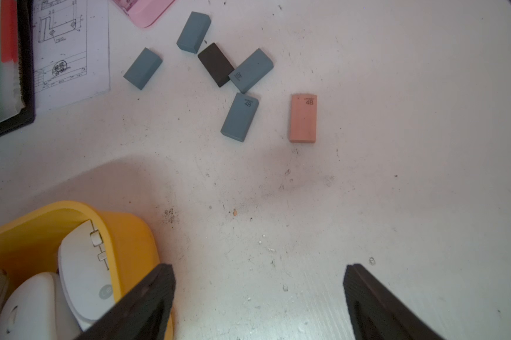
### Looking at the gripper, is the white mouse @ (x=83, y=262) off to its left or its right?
left

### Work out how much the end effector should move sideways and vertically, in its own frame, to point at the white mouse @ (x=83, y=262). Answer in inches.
left by 5.9 in, down by 2.0 in

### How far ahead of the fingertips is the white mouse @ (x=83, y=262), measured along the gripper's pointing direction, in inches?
1.8 in

